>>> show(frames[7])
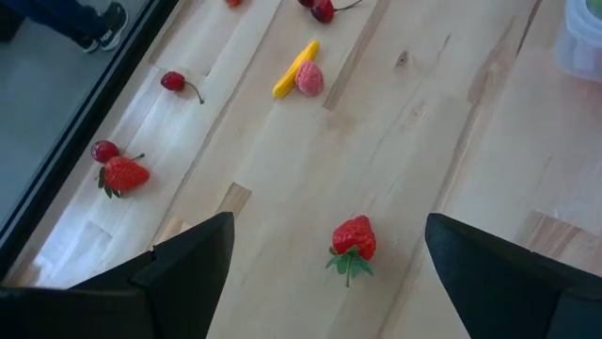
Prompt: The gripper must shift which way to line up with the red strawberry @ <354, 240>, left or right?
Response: right

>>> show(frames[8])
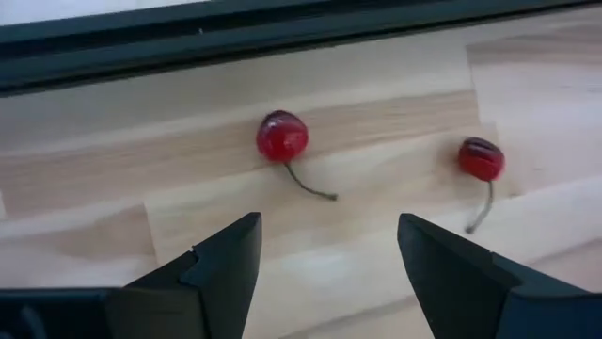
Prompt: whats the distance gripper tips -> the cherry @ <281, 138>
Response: 1.8 inches

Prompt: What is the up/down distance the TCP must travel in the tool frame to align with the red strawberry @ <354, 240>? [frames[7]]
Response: down: 2.4 inches

